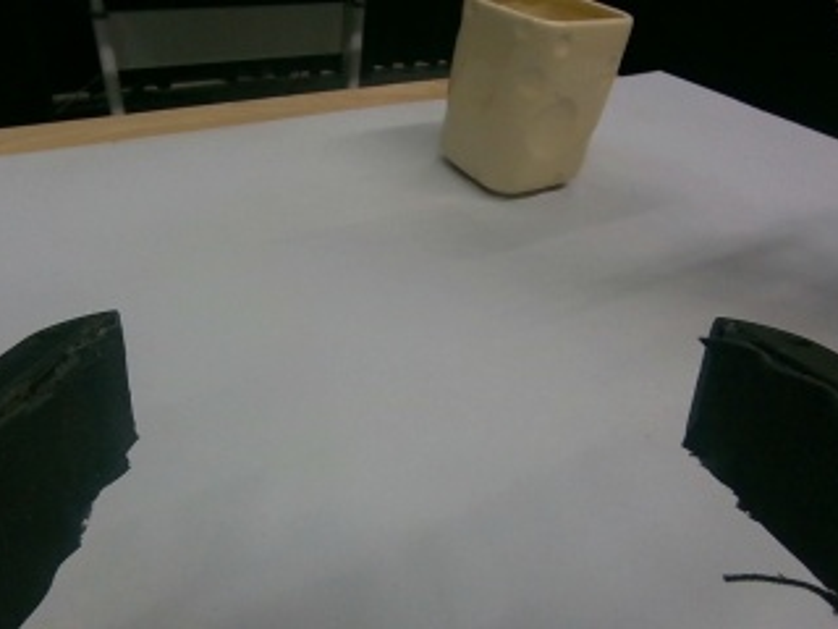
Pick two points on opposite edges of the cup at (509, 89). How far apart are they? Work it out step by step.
True size ≈ 9.9 cm
Opposite edges: (450, 77), (601, 109)
Apparent size = sqrt((601 - 450)^2 + (109 - 77)^2) = 154 px
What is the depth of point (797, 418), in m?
0.07
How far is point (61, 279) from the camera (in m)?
0.28
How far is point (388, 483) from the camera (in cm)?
21.0
